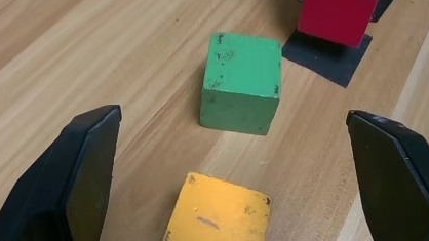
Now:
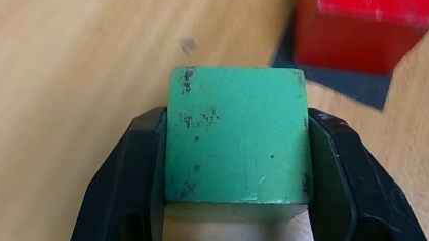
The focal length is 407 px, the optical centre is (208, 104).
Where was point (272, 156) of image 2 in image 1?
[275, 73]
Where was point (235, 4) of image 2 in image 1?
[262, 19]
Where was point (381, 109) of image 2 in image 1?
[345, 87]
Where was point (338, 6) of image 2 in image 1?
[321, 15]
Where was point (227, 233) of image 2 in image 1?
[241, 137]
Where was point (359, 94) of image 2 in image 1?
[333, 77]
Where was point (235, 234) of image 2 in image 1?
[246, 138]
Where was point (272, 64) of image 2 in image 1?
[280, 54]
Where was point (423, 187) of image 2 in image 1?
hidden
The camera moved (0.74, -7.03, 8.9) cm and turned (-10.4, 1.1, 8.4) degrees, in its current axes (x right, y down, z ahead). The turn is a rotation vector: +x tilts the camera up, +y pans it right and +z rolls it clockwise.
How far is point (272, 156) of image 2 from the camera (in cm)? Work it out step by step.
Match in image 1: (275, 73)
Lens distortion: small
Corrected for the turn = (275, 73) rotated by (10.4, -1.1, -8.4) degrees = (258, -12)
Disparity in y = -12 - 156 = -168 px
Pixels from centre = -12 - 104 = -116 px
Depth = (focal length × move down - pixels from centre × move ahead) / disparity = (407 × (-7.03) - (-116) × 8.9) / (-168) = (-2861.21 - (-1032.4)) / (-168) = -1828.81 / (-168) = 10.9 cm
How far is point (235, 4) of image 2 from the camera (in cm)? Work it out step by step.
Match in image 1: (262, 19)
Lens distortion: small
Corrected for the turn = (262, 19) rotated by (10.4, -1.1, -8.4) degrees = (238, -69)
Disparity in y = -69 - 4 = -73 px
Pixels from centre = -69 - 104 = -173 px
Depth = (focal length × move down - pixels from centre × move ahead) / disparity = (407 × (-7.03) - (-173) × 8.9) / (-73) = (-2861.21 - (-1539.7)) / (-73) = -1321.51 / (-73) = 18.1 cm
